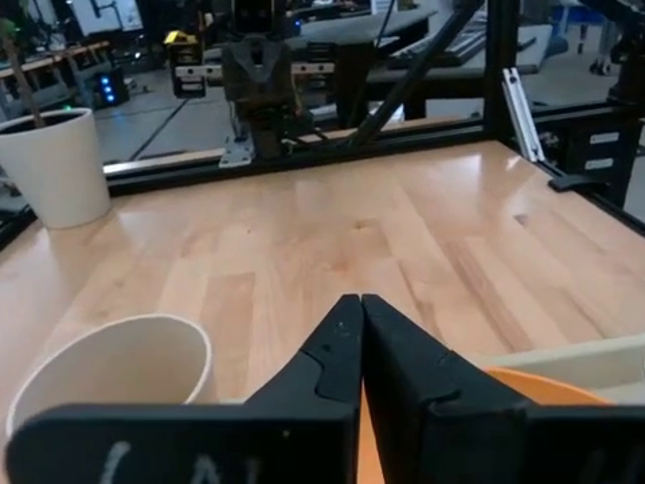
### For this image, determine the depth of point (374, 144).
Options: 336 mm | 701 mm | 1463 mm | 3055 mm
701 mm

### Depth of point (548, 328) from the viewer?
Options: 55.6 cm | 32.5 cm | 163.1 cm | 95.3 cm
32.5 cm

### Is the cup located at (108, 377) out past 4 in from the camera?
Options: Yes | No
Yes

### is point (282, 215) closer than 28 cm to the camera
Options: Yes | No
No

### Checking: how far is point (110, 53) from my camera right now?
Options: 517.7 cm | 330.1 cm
517.7 cm

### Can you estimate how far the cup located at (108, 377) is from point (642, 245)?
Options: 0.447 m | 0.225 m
0.447 m

